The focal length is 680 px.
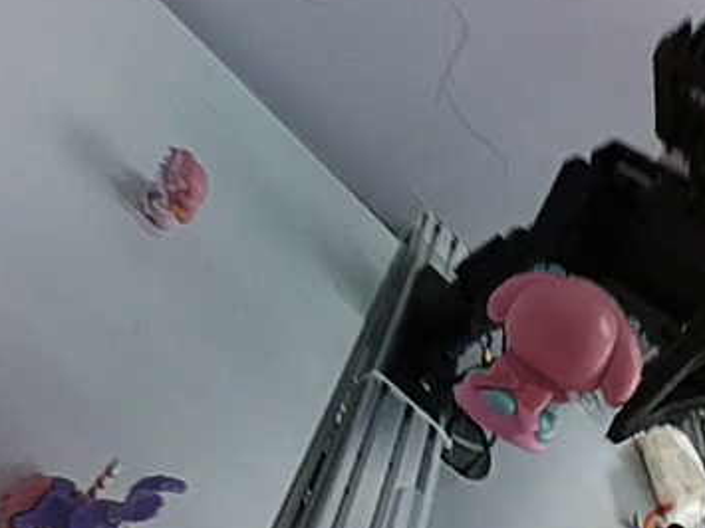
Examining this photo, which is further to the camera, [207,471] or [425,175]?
[425,175]

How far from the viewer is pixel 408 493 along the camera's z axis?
50.7 centimetres

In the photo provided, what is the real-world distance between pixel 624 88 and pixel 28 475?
0.67 meters

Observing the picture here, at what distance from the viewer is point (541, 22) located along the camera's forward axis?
2.219 feet

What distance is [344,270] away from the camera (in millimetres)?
662

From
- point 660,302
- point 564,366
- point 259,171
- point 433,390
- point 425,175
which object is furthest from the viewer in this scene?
point 425,175

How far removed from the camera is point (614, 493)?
775mm

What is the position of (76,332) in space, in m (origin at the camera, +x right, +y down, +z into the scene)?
(-0.171, 0.044, 0.395)

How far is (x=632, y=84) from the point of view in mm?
680

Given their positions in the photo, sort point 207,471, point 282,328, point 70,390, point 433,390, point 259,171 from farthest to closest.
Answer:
point 259,171
point 433,390
point 282,328
point 207,471
point 70,390

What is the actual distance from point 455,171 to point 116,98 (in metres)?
0.40

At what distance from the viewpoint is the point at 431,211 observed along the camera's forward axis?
0.81 m

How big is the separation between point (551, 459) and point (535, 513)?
0.10 meters

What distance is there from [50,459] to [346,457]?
22.5 cm

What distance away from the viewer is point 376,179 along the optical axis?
0.81 metres

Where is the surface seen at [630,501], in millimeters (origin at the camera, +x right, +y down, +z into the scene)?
(359, 311, 794)

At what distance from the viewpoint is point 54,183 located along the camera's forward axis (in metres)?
0.45

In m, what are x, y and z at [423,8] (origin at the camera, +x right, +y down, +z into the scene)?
(0.078, -0.278, 0.700)

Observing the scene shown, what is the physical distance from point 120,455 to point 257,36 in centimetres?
54.5

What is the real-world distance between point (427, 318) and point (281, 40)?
1.193 ft

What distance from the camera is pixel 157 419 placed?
402 millimetres

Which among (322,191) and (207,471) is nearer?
(207,471)

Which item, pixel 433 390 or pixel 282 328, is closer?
pixel 282 328
